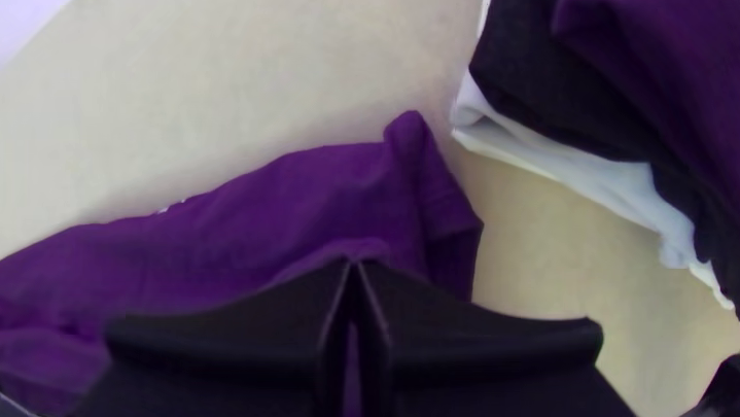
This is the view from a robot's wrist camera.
### Farther one, pixel <280, 300> or the shirt at <275, 207>? Reply in plain English.
That's the shirt at <275, 207>.

### Find the depth of pixel <78, 76>. A rough figure will do. Reply in plain English.
About 185 millimeters from the camera.

### distance camera pixel <352, 73>
A rough figure will do. Reply in plain English.
Looks like 176 millimeters.

